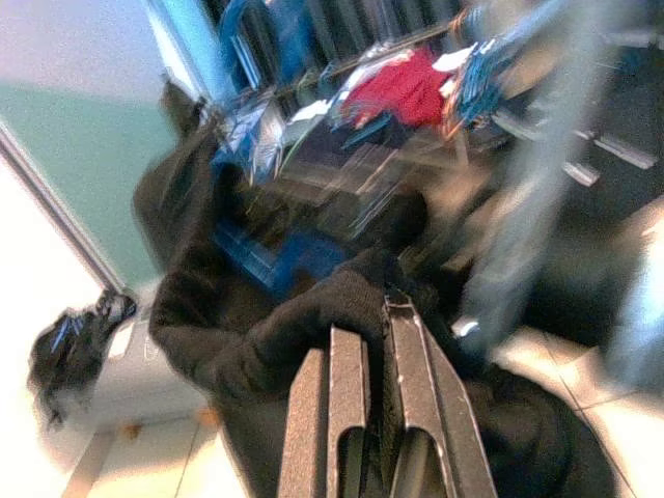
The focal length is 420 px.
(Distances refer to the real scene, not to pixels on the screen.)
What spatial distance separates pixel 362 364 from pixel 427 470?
0.02 m

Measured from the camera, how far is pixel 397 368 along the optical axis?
0.07 m

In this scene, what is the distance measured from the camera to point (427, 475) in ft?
0.18

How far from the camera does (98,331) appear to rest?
3.517 ft

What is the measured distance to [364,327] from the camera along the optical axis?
0.251ft

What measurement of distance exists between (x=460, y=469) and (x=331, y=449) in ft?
0.05

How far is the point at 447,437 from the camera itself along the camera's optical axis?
0.184 ft

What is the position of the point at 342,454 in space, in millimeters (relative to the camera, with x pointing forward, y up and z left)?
(57, -28, -1)

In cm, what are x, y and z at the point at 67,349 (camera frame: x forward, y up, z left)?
(99.1, -24.3, 62.8)

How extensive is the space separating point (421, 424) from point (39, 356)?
1187mm

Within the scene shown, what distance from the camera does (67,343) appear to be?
1.00 meters

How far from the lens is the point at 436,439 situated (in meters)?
0.06

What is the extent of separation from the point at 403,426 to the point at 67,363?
1.12 meters

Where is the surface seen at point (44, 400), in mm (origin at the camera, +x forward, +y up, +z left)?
(963, -355, 665)

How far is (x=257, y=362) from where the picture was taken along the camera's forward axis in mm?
109

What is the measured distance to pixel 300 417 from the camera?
61 millimetres
